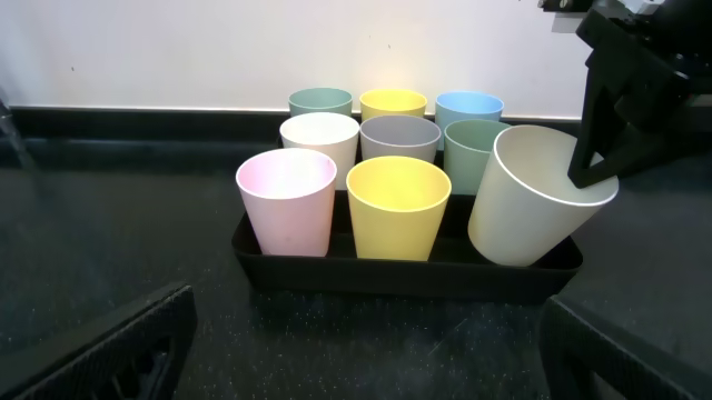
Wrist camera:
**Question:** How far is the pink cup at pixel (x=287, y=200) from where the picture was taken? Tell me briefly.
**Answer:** About 26.3 cm.

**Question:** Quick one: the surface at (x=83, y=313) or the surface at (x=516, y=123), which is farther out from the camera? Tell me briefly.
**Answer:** Probably the surface at (x=516, y=123).

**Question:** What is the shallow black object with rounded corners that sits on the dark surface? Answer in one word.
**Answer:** Tray

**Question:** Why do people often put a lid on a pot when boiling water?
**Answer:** A lid traps heat, so the water boils faster.

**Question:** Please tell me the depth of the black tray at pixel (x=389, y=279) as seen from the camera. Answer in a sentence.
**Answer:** It's 28.1 cm away.

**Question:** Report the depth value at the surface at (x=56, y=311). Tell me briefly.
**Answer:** About 28.1 cm.

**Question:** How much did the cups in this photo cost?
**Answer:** The photo can't tell me.

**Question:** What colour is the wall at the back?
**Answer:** White

